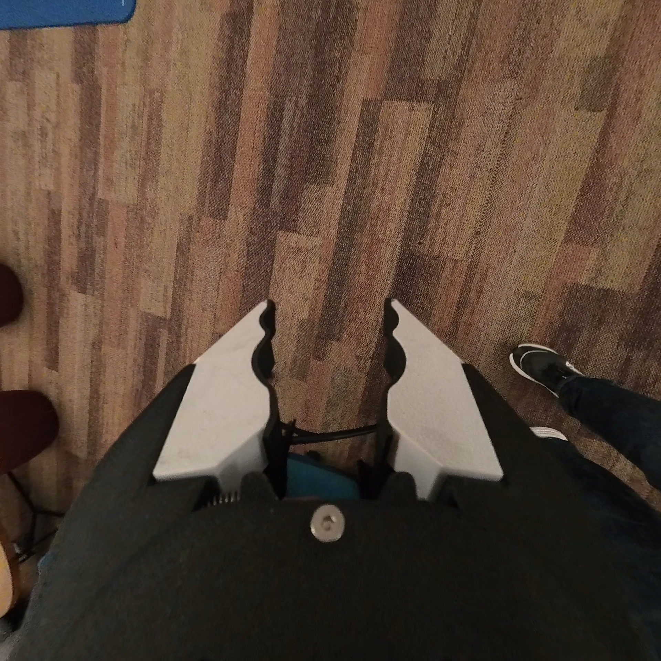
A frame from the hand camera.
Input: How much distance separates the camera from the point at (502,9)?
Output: ~87.3 centimetres
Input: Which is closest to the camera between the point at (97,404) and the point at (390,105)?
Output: the point at (390,105)
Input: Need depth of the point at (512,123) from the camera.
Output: ~90.5 centimetres
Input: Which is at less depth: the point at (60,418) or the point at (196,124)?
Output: the point at (196,124)
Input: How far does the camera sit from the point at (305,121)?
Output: ~107.8 centimetres
